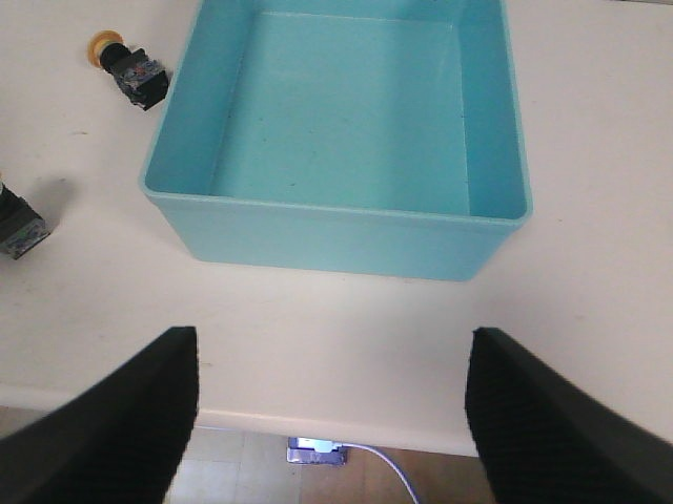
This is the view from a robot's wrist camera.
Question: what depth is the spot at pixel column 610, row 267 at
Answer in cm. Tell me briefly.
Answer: It's roughly 41.8 cm from the lens.

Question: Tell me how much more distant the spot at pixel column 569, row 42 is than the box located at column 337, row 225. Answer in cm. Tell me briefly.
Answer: Around 20.8 cm, I think.

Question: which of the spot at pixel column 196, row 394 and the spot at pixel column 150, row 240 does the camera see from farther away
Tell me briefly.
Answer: The spot at pixel column 150, row 240 is more distant.

